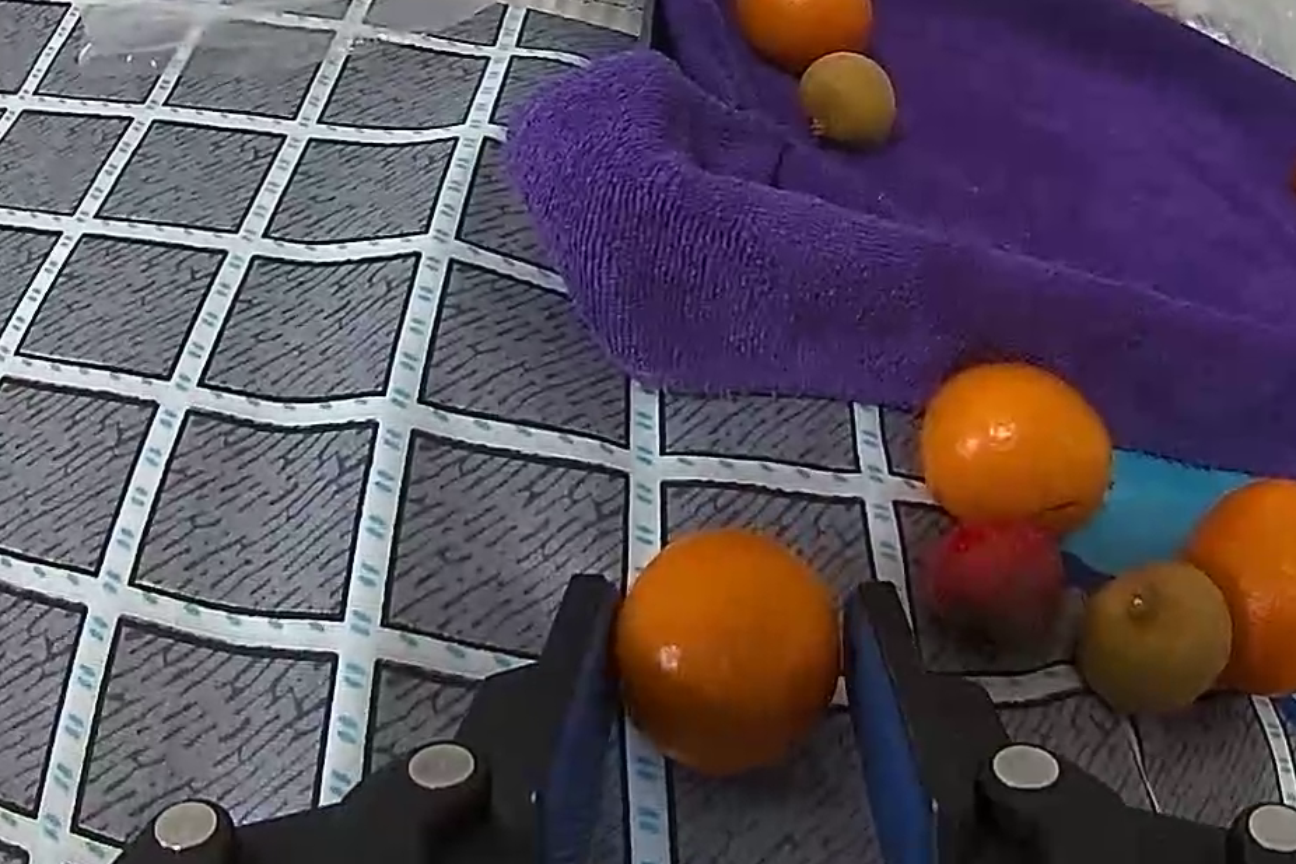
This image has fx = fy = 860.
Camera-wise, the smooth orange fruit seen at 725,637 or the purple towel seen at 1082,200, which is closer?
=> smooth orange fruit
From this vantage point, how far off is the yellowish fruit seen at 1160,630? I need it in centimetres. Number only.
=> 12.2
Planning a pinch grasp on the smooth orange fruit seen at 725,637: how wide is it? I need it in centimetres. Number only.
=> 3.0
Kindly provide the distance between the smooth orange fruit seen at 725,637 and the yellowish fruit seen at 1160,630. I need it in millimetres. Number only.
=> 73
